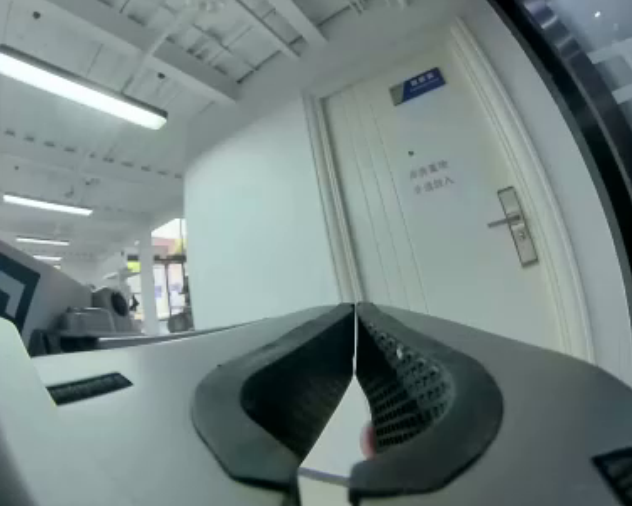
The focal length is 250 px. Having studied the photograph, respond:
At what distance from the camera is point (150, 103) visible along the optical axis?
72.36 inches

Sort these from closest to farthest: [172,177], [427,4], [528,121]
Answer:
[528,121]
[427,4]
[172,177]

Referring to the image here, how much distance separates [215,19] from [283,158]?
3.553ft

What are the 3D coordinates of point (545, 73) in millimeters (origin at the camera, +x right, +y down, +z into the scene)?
(957, -686, 617)

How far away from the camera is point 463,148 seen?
92.9 centimetres

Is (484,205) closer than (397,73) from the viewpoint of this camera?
Yes

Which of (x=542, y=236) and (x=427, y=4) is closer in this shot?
(x=542, y=236)

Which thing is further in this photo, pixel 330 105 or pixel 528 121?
pixel 330 105

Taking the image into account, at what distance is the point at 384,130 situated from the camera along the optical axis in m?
1.139

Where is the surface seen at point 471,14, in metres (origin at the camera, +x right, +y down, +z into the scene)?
(0.794, -1.183, 0.770)

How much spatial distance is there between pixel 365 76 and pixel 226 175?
123.0 centimetres

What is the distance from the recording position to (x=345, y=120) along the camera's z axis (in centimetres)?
126.7

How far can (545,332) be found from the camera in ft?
2.596

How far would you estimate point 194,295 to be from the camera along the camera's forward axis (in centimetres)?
203.5

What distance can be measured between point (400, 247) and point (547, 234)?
613 millimetres

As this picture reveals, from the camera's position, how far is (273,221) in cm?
152.1

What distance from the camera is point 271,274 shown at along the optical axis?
152.8 centimetres

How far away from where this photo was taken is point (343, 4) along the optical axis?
1147 millimetres

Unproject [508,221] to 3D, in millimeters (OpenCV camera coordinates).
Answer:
(762, -89, 846)

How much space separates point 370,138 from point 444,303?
0.870 m

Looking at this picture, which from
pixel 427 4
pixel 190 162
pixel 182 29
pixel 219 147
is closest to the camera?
pixel 427 4

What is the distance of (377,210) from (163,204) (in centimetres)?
334.8

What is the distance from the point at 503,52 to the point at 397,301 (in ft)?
4.203
